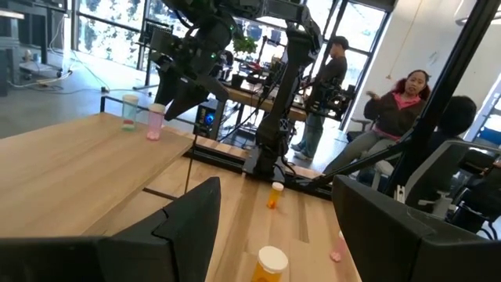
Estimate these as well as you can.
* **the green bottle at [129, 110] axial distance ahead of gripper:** 13.7 inches
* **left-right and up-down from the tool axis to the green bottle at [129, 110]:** Left by 9.2 inches, down by 1.7 inches
